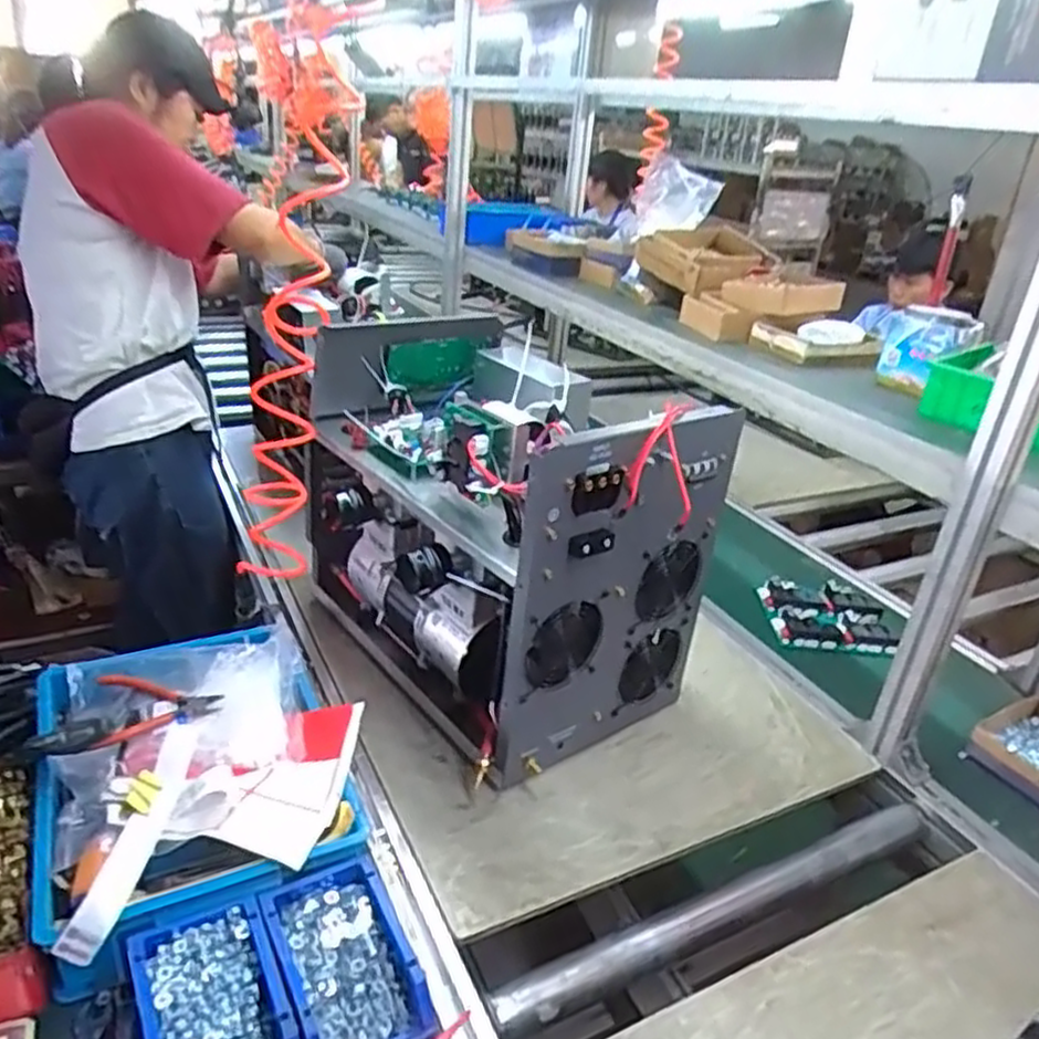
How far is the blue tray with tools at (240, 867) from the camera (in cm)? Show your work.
Endpoints: (30, 939), (366, 817)
Physical size ≈ 37.7 cm
Size in the image = √((366 − 30)² + (939 − 817)²) = 357 px
Focal length ≈ 800 px
Distance from the camera = focal length × physical size / size in the image = 800 × 37.7 / 357 = 84.5 cm
